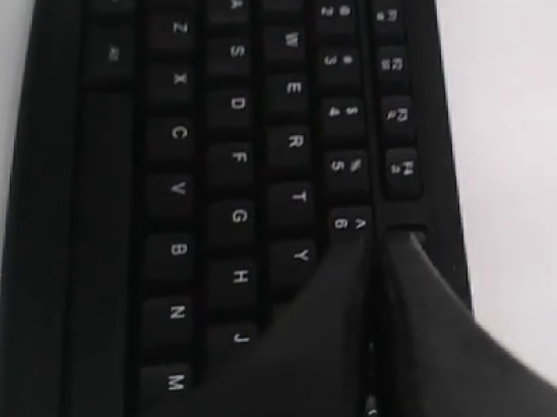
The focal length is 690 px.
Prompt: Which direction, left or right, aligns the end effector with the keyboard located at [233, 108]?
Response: From what I can see, left.

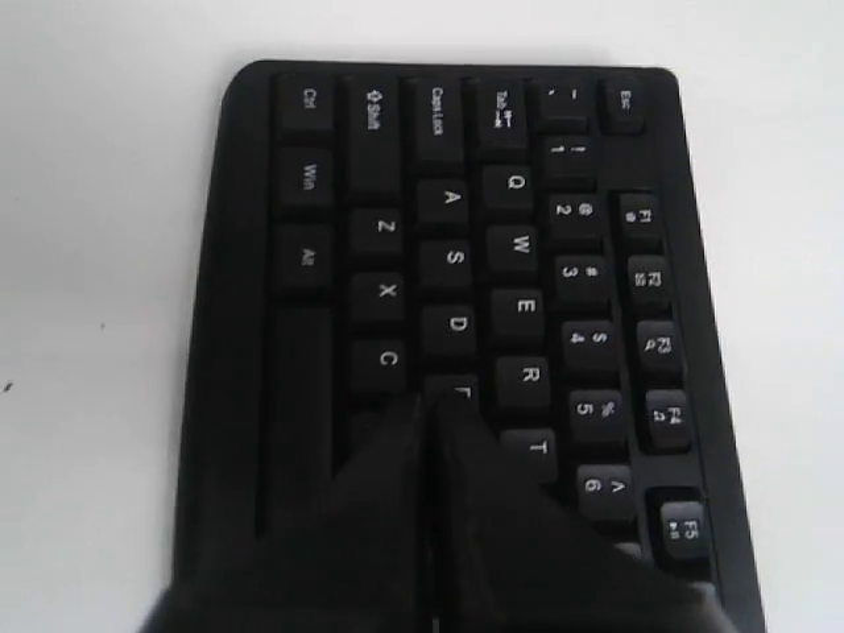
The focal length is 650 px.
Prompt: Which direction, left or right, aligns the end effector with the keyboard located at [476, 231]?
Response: From what I can see, right.

